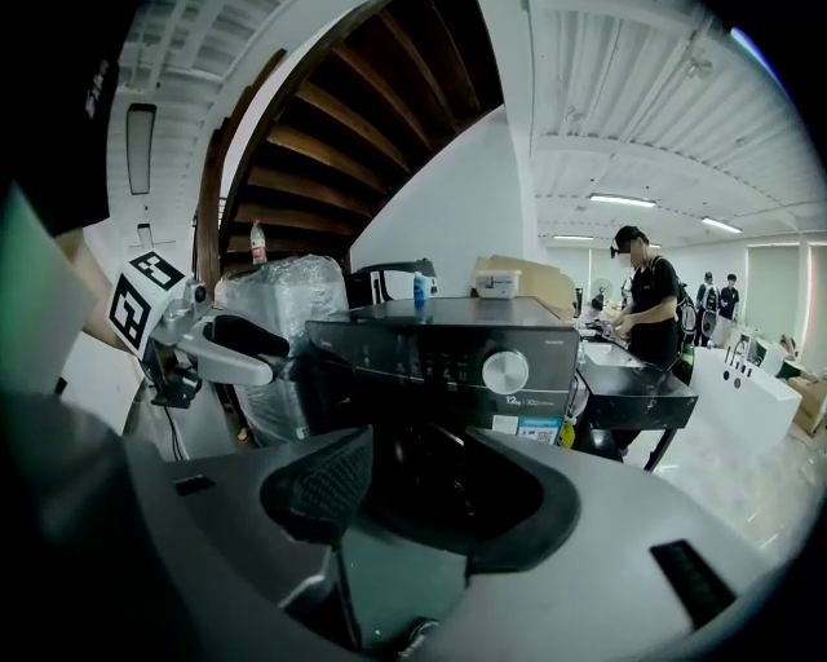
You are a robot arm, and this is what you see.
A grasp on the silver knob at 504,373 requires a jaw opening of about 66mm.
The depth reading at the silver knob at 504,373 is 256mm.
